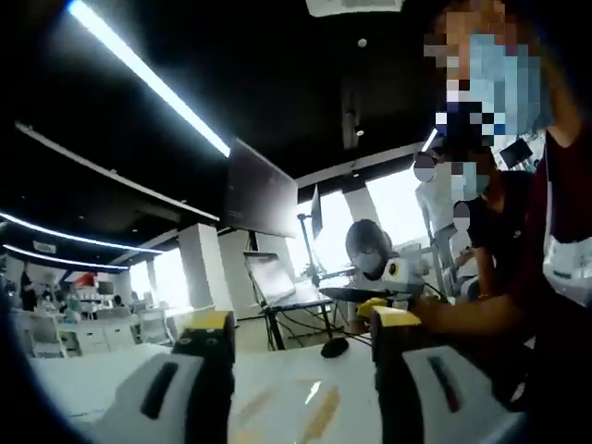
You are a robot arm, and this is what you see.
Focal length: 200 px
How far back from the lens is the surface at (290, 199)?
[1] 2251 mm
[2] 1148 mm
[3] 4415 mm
[2] 1148 mm
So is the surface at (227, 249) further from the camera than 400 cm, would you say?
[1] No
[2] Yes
[2] Yes
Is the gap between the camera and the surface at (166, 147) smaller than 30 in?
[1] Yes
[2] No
[2] No
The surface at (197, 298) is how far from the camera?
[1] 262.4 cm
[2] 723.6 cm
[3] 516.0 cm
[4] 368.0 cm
[4] 368.0 cm
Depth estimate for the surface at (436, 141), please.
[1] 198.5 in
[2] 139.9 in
[2] 139.9 in
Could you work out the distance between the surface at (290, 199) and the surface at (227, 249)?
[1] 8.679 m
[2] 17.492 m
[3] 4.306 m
[3] 4.306 m
